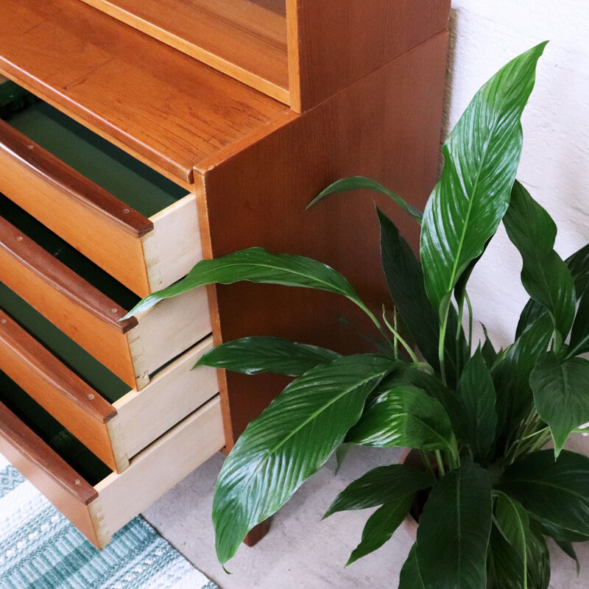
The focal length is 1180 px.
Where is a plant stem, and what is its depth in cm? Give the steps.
Position in the image: (443, 343)
Opposite edges: (444, 385), (448, 299)
Size in pixels = sqrt((448 - 444)**2 + (385 - 299)**2) = 86 px
True size ~ 12.4 cm
Depth = focal length * true size / size in pixels = 1180 * 12.4 / 86 = 170.1 cm
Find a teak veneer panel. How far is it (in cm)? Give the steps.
Position in the image: (330, 227)
Opposite edges: (227, 441), (436, 36)
Size in pixels = sqrt((436 - 227)**2 + (441 - 36)**2) = 456 px
True size ~ 70.2 cm
Depth = focal length * true size / size in pixels = 1180 * 70.2 / 456 = 181.7 cm
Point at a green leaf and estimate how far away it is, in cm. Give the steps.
Position in the image: (475, 177)
Opposite edges: (431, 301), (540, 45)
Size in pixels = sqrt((540 - 431)**2 + (301 - 45)**2) = 278 px
True size ~ 37.5 cm
Depth = focal length * true size / size in pixels = 1180 * 37.5 / 278 = 159.2 cm
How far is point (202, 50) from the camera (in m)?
1.747
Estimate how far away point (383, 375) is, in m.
1.661
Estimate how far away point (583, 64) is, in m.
1.764
